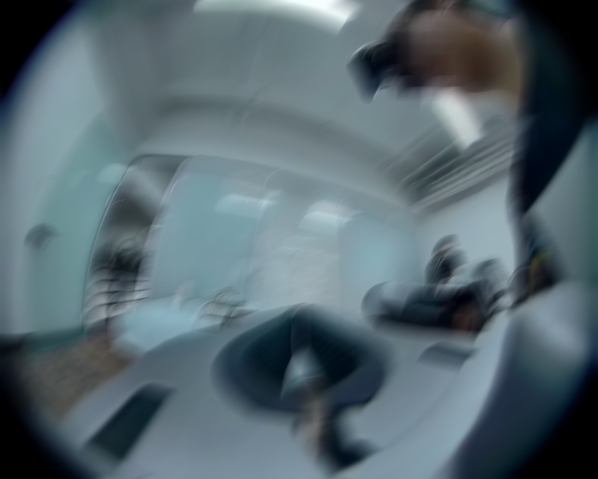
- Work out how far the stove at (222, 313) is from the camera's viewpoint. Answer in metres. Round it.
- 0.8 m.
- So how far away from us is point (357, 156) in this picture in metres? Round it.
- 2.5 m.
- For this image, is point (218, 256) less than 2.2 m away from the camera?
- Yes.
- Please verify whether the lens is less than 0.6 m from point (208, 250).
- No.
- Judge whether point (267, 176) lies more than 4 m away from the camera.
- No.
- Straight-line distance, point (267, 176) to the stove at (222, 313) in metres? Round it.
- 1.6 m.
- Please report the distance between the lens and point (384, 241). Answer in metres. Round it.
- 2.1 m.
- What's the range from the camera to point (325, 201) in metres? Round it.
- 1.9 m.
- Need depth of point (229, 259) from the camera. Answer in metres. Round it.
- 1.3 m.
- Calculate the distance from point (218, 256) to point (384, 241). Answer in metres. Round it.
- 2.3 m.
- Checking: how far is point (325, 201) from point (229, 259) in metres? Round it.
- 1.4 m.
